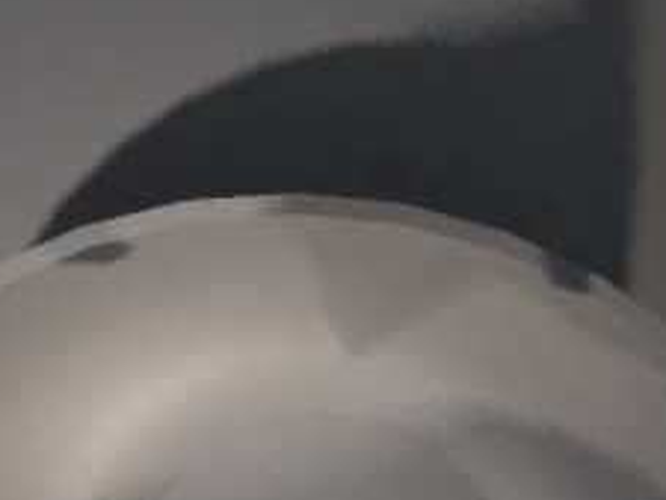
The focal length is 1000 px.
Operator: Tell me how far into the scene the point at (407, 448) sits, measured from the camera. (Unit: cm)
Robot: approximately 20.1 cm
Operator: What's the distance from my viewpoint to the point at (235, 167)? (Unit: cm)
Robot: approximately 19.6 cm
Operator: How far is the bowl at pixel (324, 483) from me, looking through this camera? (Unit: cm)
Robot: approximately 20.4 cm
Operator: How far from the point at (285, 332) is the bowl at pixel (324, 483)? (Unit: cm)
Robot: approximately 3.5 cm
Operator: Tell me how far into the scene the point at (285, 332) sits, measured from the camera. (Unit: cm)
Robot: approximately 19.0 cm
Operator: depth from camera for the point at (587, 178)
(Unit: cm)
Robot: approximately 19.0 cm
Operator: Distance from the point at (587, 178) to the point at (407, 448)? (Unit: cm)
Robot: approximately 6.4 cm
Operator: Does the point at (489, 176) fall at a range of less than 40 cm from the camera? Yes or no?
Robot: yes
